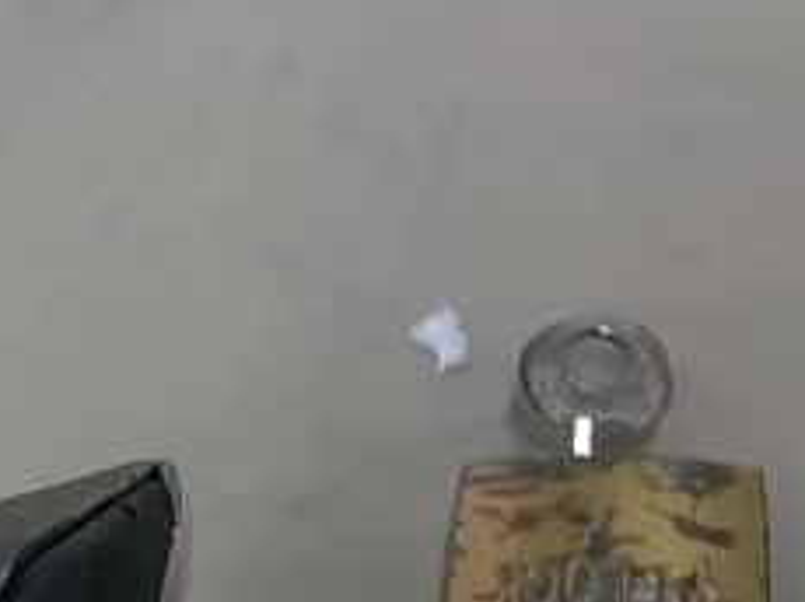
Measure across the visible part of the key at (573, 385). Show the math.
Physical span ≈ 1.3 cm
Edge pixels: (519, 385), (670, 385)
Span in the image = 670 - 519 = 151 px
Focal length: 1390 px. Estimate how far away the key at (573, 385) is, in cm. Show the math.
Distance = focal length × physical span / span in the image = 1390 × 1.3 / 151 = 12.0 cm
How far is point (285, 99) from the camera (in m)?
0.138
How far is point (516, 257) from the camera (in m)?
0.127
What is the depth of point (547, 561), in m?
0.100
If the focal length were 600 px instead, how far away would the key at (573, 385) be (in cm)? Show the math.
Distance = focal length × physical span / span in the image = 600 × 1.3 / 151 = 5.2 cm
